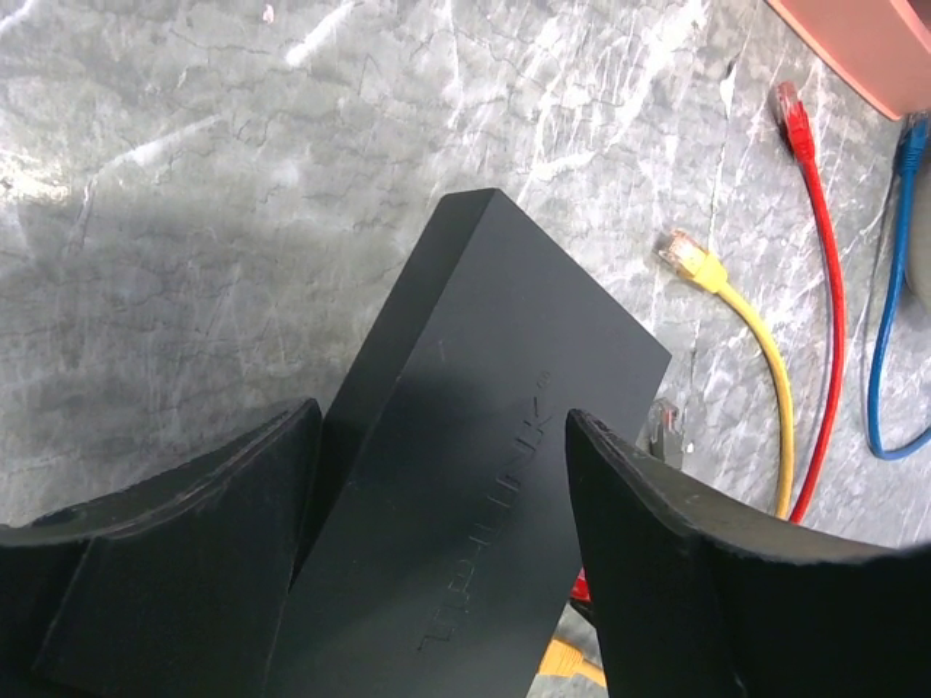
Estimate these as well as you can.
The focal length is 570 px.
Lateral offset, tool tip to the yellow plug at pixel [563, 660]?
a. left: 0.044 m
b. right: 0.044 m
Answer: b.
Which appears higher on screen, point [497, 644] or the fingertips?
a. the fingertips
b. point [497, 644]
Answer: a.
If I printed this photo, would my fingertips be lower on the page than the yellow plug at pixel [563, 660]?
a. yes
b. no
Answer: b.
